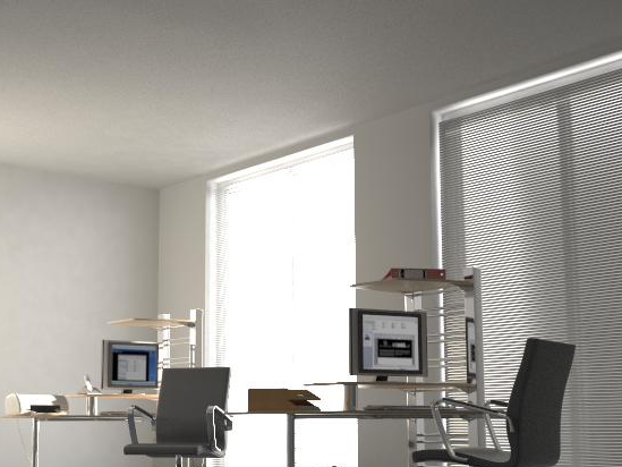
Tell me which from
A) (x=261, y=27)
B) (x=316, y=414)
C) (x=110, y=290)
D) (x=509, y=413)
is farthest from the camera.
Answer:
(x=110, y=290)

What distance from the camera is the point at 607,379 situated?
612cm

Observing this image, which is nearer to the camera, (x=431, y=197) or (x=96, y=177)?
(x=431, y=197)

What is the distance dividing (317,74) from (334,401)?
274 centimetres

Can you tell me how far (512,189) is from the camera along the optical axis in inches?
270

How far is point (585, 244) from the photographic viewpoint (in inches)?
250

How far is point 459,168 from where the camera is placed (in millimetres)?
7232

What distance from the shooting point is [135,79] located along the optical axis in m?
6.89

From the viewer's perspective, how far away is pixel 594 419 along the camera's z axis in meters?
6.15

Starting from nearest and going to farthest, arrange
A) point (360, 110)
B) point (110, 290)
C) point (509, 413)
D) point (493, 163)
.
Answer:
1. point (509, 413)
2. point (493, 163)
3. point (360, 110)
4. point (110, 290)

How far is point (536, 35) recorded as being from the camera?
6.19 m

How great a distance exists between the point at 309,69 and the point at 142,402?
4254 mm

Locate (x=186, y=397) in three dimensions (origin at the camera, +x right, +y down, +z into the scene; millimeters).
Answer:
(-832, 1092, 6641)

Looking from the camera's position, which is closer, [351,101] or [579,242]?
[579,242]

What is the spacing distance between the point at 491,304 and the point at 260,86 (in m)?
2.19

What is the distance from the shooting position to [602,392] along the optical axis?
6.14 m

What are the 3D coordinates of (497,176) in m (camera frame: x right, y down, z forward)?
(1.28, -0.39, 6.96)

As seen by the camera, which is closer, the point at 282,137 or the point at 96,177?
the point at 282,137

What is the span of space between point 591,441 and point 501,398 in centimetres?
74

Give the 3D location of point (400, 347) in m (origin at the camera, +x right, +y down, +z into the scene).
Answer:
(0.51, 0.65, 5.71)

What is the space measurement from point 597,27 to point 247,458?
4.66 meters

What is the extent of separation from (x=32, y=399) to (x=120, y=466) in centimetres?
238

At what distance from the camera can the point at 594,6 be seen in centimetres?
577
